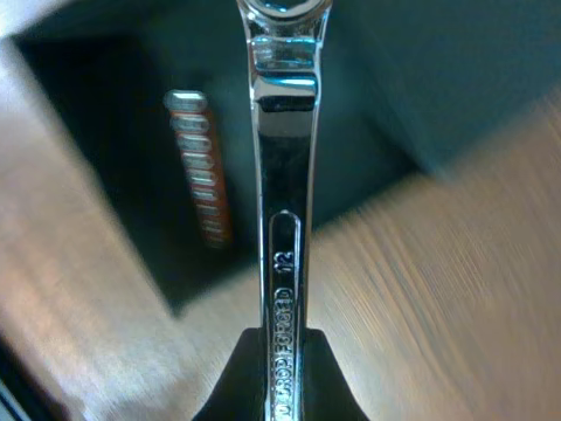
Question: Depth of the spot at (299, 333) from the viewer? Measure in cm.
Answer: In camera coordinates, the spot at (299, 333) has a depth of 8.6 centimeters.

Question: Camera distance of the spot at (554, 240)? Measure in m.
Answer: The range from the camera to the spot at (554, 240) is 0.296 meters.

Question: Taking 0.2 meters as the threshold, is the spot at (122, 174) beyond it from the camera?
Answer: yep

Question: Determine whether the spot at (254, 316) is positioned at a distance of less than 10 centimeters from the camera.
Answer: nope

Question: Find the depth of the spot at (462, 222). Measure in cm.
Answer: Measured from the camera, the spot at (462, 222) is 29.9 centimeters away.

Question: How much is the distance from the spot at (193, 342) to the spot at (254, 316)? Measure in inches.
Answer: From the spot at (193, 342) to the spot at (254, 316) it is 2.3 inches.

